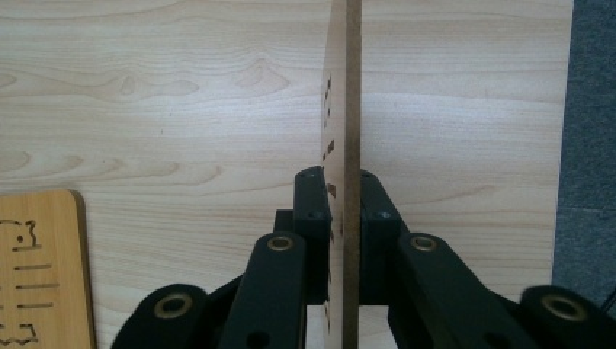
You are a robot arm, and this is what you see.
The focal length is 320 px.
Q1. Which of point (587, 57) and point (29, 263) is the camera farther from?
A1. Point (587, 57).

Q2. What's nearer the camera in this picture, the flat board at pixel (37, 268) or point (435, 147)?
A2. Point (435, 147).

Q3. depth from camera for point (233, 252)
A3. Approximately 0.222 m.

Q4. Find the depth of point (234, 25).
A4. Approximately 0.223 m.

Q5. Tell me how far into the scene point (385, 147) sits, measured from the camera.
A5. Approximately 0.203 m.

Q6. Please tell me the depth of point (105, 162) as seen from the camera.
A6. Approximately 0.241 m.

